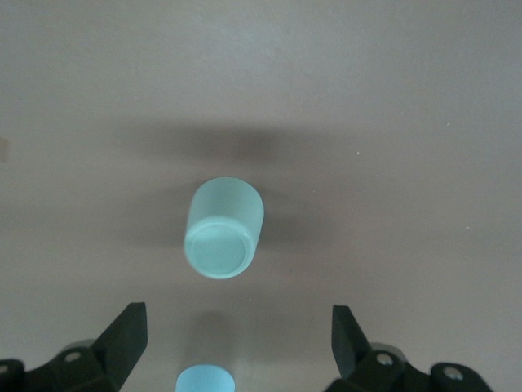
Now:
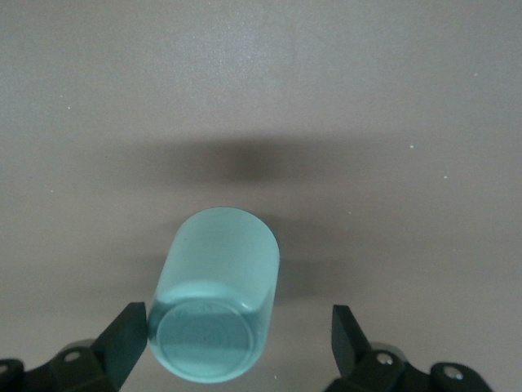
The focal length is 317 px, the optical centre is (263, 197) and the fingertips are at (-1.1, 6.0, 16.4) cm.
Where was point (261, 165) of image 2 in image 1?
[261, 149]
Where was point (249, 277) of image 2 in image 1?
[248, 219]
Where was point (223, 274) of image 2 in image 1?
[234, 215]
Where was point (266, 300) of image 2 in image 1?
[256, 234]
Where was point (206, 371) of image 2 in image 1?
[217, 269]
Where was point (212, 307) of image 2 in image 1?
[226, 230]
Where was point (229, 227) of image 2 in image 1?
[236, 190]
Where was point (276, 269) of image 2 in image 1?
[262, 222]
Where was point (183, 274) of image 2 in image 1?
[209, 212]
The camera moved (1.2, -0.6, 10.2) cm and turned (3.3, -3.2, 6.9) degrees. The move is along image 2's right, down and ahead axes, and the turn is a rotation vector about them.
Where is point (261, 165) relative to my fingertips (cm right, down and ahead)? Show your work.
In image 1: (261, 149)
Lens distortion: small, but the shift is too small to rely on once the turn is undone
Estimated depth: about 20.4 cm
Right of the camera = (x - centre x) * depth / focal length = (261 - 263) * 20.4 / 317 = -0.1 cm
Down from the camera = (y - centre y) * depth / focal length = (165 - 197) * 20.4 / 317 = -2.1 cm
Offset = (right, down, depth) - fingertips = (-0.1, -2.1, 20.4) - (-1.1, 6.0, 16.4) = (1.0, -8.1, 4.0) cm
Between the fingers? no
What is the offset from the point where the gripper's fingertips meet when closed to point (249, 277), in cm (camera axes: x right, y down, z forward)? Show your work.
In image 1: (248, 219)
Lens distortion: small
Without the rotation = (248, 219) rotated by (-3.3, 3.2, -6.9) degrees = (270, 238)
Disparity in y = 238 - 277 = -39 px
Pixels from centre = 238 - 197 = 41 px
Depth = (focal length * move down - pixels from centre * move ahead) / disparity = (317 * (-0.6) - 41 * 10.2) / (-39) = (-190.2 - 418.2) / (-39) = -608.4 / (-39) = 15.6 cm
Right of the camera = (x - centre x) * depth / focal length = (249 - 263) * 15.6 / 317 = -0.7 cm
Down from the camera = (y - centre y) * depth / focal length = (277 - 197) * 15.6 / 317 = 3.9 cm
Offset = (right, down, depth) - fingertips = (-0.7, 3.9, 15.6) - (-1.1, 6.0, 16.4) = (0.4, -2.1, -0.8) cm
Between the fingers? no
